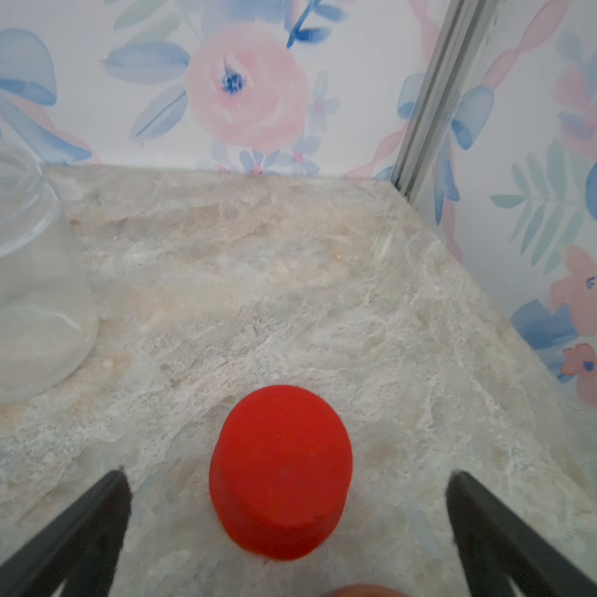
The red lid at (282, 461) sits 6.1 cm from the gripper's fingertips.
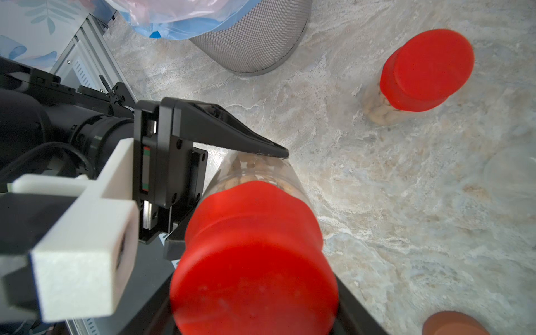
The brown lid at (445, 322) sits 37.5 cm from the gripper's fingertips.
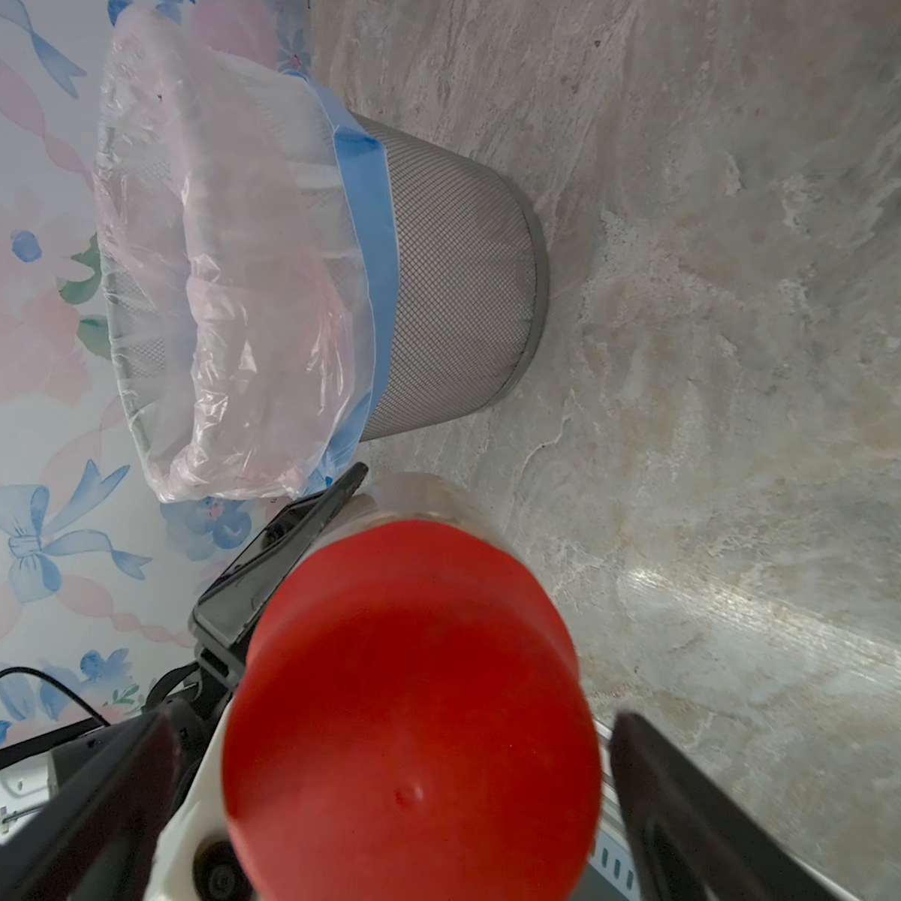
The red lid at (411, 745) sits 1.7 cm from the gripper's fingertips.
